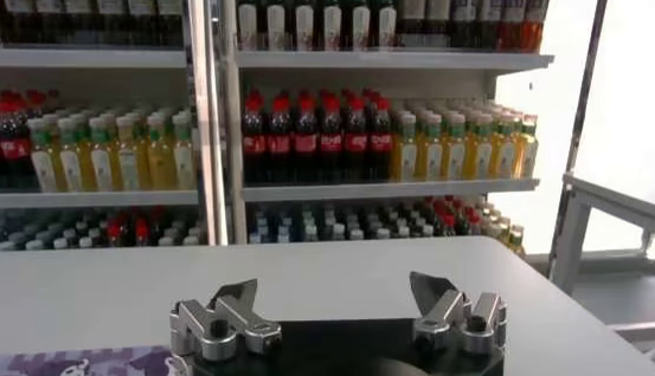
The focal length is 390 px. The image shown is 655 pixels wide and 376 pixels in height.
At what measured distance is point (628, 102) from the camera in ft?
5.822

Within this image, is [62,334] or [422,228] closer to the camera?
[62,334]

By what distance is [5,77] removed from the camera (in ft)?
4.168

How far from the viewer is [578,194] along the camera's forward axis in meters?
0.981

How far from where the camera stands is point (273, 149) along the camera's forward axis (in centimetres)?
108.3

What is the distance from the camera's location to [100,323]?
15.46 inches

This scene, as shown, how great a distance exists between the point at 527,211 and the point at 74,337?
1.674 m

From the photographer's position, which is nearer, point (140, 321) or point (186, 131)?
point (140, 321)

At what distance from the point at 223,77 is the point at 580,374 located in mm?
932

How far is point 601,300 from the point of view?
1.799 meters

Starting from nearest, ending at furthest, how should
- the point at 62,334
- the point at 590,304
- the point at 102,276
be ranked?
the point at 62,334 < the point at 102,276 < the point at 590,304

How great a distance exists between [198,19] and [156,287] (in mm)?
647

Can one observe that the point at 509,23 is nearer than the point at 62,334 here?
No

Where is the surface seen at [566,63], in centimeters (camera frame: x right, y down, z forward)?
(96.9, -50.5, 160.1)

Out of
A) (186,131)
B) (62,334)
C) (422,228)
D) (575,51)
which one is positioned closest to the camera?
(62,334)

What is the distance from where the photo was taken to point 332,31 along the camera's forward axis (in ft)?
3.469

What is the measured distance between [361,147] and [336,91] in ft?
1.207

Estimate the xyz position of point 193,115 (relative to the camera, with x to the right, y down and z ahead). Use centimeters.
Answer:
(-32.0, -17.4, 94.2)

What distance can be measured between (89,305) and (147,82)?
108.3 cm

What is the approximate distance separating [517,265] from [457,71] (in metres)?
1.083

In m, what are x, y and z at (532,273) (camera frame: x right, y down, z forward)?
(0.263, 0.110, 0.500)

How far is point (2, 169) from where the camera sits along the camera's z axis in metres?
1.029

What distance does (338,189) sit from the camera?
1.105 metres
